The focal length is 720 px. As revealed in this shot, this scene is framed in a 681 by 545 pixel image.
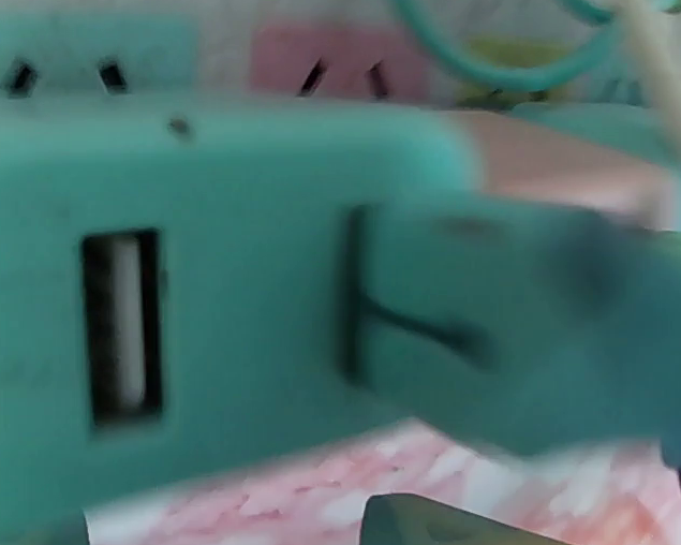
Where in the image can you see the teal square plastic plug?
(189, 269)

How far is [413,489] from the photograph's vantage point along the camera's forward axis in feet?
0.689

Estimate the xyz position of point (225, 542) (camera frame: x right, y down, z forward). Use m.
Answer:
(-0.026, 0.067, 0.168)

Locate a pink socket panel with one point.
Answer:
[337, 74]

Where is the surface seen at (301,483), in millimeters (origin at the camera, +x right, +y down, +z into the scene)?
(-8, 53, 177)

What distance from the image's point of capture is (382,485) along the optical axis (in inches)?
7.83

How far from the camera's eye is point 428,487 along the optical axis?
21.6cm

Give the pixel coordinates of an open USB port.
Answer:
(119,330)

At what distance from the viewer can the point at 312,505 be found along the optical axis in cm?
18.3

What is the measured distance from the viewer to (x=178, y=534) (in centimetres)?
15.7

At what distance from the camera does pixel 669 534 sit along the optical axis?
19.50 inches

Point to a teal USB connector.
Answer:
(518, 356)

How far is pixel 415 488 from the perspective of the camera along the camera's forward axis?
0.211 metres

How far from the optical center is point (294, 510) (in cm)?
17.9
